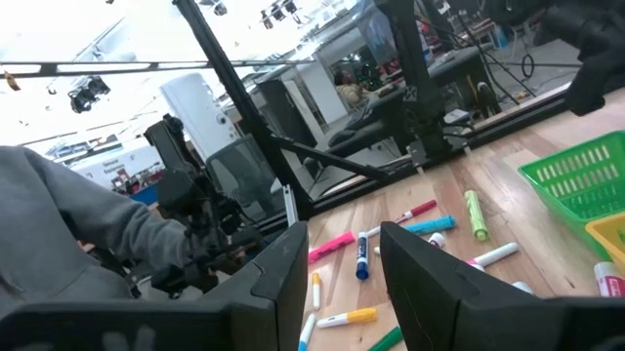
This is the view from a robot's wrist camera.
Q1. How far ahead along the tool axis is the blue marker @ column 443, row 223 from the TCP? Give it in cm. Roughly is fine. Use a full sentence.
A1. The axial distance from the jaws to the blue marker @ column 443, row 223 is 31 cm.

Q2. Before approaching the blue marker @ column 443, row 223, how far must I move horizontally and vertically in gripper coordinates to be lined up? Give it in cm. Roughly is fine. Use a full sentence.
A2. To line the gripper up with the blue marker @ column 443, row 223 in its own frame, it should move 18 cm right and 17 cm down.

